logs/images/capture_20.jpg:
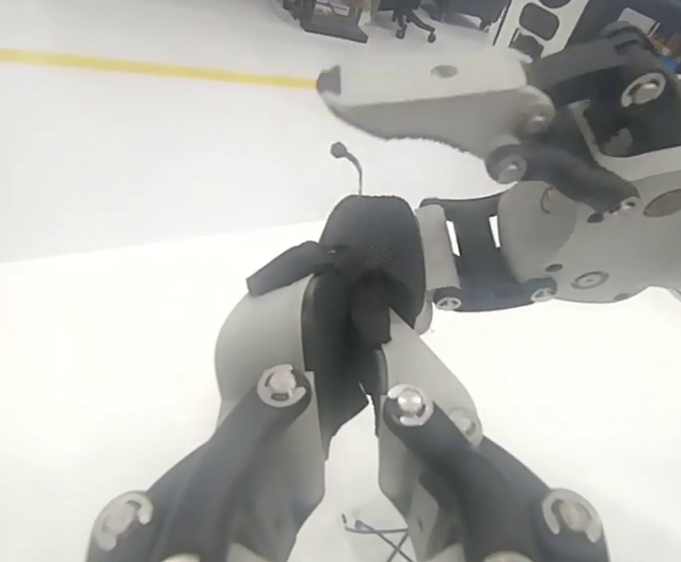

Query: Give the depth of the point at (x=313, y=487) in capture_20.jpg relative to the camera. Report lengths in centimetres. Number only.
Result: 9.5
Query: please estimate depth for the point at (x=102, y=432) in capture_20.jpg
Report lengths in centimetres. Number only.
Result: 30.5
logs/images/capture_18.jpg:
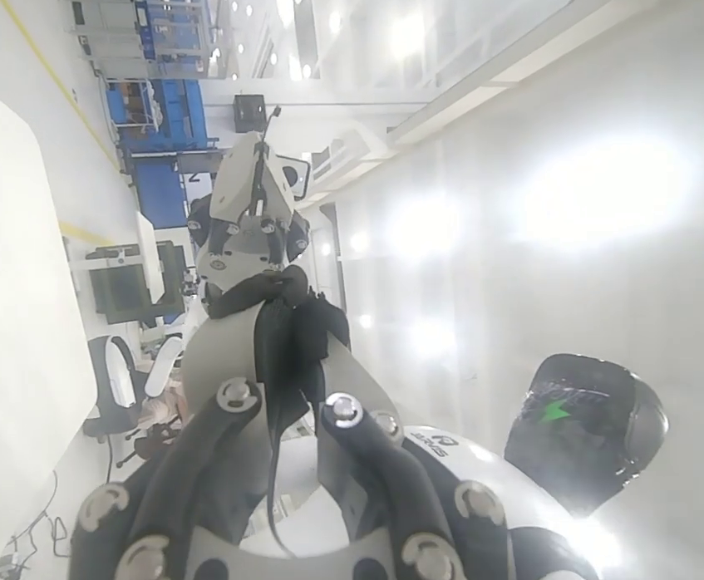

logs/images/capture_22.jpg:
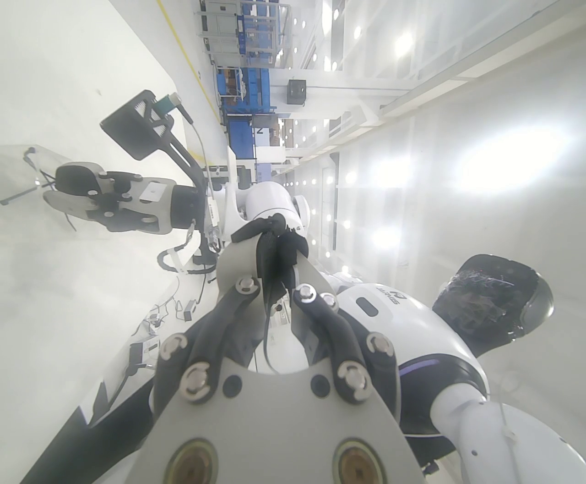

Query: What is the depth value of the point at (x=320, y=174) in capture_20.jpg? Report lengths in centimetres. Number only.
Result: 183.8
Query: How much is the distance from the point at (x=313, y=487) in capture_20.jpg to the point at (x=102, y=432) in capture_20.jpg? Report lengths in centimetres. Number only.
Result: 26.6
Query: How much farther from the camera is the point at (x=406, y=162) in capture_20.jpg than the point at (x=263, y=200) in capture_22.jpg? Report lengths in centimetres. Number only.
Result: 188.8
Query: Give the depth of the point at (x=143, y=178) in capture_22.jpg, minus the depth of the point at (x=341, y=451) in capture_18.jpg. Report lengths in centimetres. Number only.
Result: 16.9
